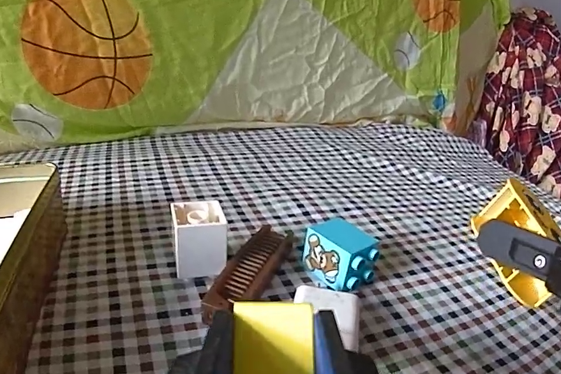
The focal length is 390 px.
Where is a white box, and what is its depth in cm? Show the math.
Position in the image: (200, 223)
Edges: (174, 241), (226, 236)
Apparent size = sqrt((226 - 174)**2 + (241 - 236)**2) = 52 px
Physical size ~ 3.1 cm
Depth = focal length * physical size / apparent size = 390 * 3.1 / 52 = 23.2 cm
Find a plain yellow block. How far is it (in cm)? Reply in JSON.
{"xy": [274, 359], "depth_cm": 11.5}
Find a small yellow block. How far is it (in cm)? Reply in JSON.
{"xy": [515, 203], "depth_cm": 16.3}
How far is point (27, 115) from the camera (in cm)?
38.1
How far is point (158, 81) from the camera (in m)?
0.429
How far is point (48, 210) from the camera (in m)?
0.229
